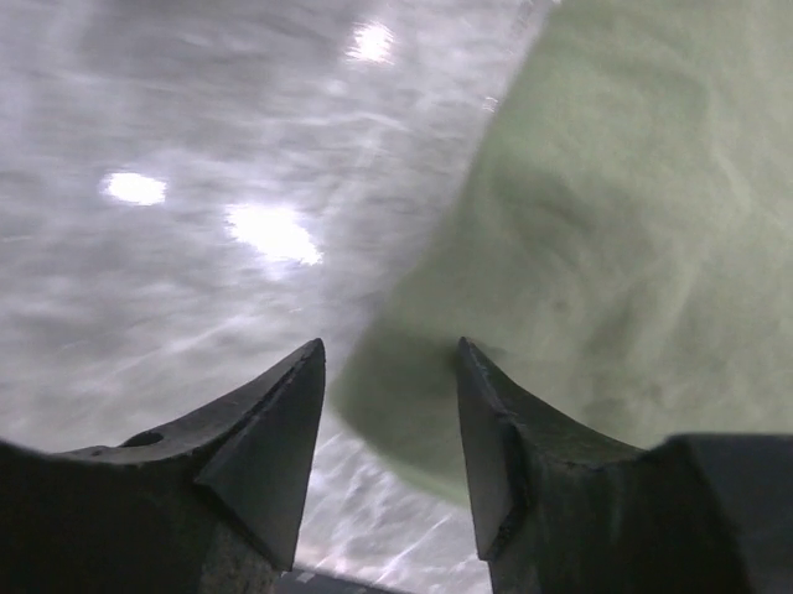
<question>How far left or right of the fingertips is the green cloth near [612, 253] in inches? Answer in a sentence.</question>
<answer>Measured left/right from the fingertips, the green cloth sits 3.2 inches right.</answer>
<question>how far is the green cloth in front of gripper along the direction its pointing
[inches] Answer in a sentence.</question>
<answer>Ignoring sideways offset, the green cloth is ahead of the fingertips along the gripper's axis by 1.8 inches.</answer>
